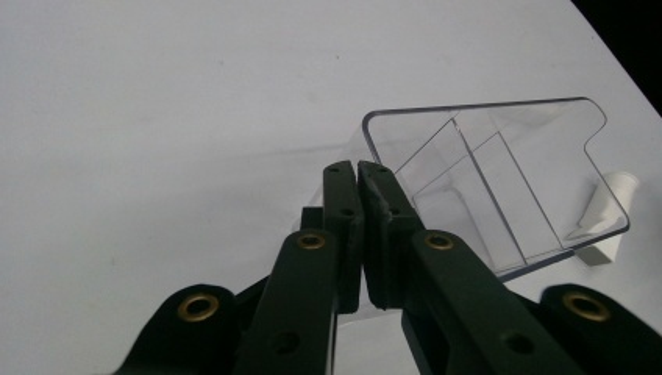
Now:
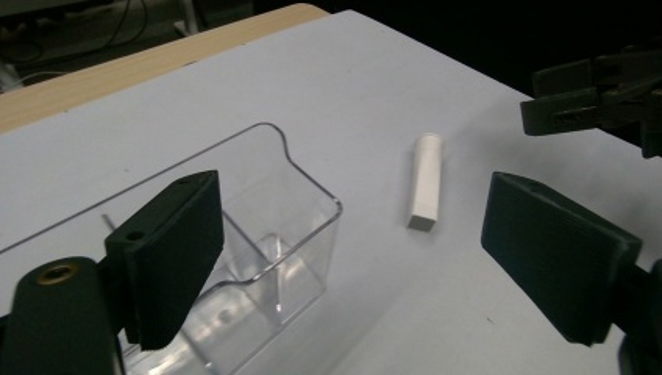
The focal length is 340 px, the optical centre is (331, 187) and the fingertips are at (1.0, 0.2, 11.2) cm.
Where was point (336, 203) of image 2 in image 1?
[627, 219]
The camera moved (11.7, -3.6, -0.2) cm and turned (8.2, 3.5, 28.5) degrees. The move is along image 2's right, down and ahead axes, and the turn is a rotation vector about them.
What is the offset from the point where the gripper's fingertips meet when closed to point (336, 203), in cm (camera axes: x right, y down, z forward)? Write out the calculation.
In image 1: (627, 219)
Lens distortion: small
Without the rotation = (627, 219) rotated by (-8.2, -3.5, -28.5) degrees = (583, 130)
Parallax in x = 583 - 336 = 247 px
Pixels from centre = 583 - 331 = 252 px
Depth = (focal length * move right - pixels from centre * move ahead) / parallax = (340 * 11.7 - 252 * (-0.2)) / 247 = (3978 - (-50.4)) / 247 = 4028.4 / 247 = 16.3 cm
Right of the camera = (x - centre x) * depth / focal length = (336 - 331) * 16.3 / 340 = 0.2 cm
Down from the camera = (y - centre y) * depth / focal length = (203 - 187) * 16.3 / 340 = 0.8 cm
From the fingertips = (right, down, depth) - fingertips = (0.2, 0.8, 16.3) - (1.0, 0.2, 11.2) = (-0.8, 0.6, 5.1) cm
Between the fingers? no
